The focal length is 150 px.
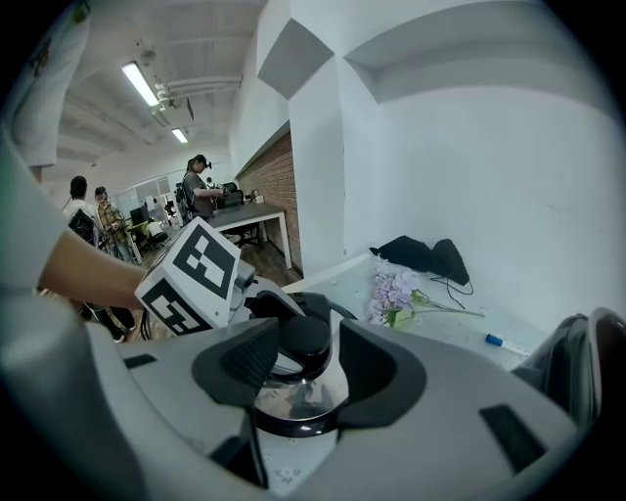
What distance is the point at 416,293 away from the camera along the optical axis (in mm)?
251

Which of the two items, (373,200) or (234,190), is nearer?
(373,200)

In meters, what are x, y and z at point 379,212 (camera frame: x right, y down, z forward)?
(0.282, -0.147, 0.579)

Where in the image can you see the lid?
[293, 396]

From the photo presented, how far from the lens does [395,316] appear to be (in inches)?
8.88

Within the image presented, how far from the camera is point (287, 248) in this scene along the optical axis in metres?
1.718

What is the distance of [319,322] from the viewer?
0.604 feet

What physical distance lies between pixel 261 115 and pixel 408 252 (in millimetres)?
1615

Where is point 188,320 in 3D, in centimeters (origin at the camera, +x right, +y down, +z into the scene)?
(-8.7, 5.1, 8.0)

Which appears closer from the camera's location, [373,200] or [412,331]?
[412,331]

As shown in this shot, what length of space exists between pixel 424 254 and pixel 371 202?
27.9 centimetres

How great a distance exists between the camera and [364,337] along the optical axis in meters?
0.066

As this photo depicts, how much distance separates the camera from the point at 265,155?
1.635 m

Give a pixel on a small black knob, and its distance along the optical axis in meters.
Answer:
[306,339], 0.163 meters

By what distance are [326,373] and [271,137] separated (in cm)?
145.3

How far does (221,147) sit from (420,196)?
5.521m

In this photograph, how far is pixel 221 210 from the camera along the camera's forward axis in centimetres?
208.5

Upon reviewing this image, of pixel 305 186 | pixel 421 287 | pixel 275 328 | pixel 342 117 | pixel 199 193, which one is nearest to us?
pixel 275 328

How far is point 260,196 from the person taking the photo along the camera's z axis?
2.190 metres
